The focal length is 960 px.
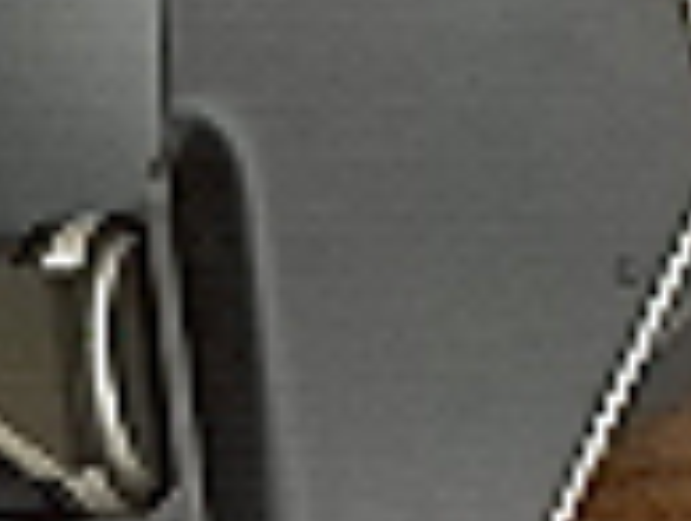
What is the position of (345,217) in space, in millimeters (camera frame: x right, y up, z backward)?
(-1, 18, -412)

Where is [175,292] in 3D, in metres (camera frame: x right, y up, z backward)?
(-0.070, -0.013, -0.394)

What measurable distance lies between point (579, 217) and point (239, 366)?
14.9 cm

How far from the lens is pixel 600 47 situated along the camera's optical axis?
411 millimetres

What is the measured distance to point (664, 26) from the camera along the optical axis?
40.9 cm

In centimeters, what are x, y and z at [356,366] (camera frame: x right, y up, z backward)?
(0.3, -4.3, -40.1)

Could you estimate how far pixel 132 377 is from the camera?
365 mm

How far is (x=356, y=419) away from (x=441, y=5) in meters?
0.182

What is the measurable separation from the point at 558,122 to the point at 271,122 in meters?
0.120

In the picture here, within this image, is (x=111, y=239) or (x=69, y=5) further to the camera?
(x=69, y=5)

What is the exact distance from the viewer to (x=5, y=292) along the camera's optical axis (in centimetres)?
31.3

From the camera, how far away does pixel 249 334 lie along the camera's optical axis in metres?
0.407

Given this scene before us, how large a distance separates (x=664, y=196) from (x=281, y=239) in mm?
150

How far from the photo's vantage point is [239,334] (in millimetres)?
408

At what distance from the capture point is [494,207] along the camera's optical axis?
403 mm

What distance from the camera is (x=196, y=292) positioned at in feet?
1.354

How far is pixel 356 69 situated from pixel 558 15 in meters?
0.086

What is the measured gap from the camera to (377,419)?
1.309 feet

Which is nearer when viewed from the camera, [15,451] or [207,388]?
[15,451]

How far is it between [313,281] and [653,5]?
0.583ft

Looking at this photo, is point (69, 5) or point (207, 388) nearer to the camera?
point (207, 388)

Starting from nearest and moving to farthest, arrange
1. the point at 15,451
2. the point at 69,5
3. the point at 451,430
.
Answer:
the point at 15,451 < the point at 451,430 < the point at 69,5

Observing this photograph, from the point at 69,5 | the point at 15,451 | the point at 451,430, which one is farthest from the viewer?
the point at 69,5
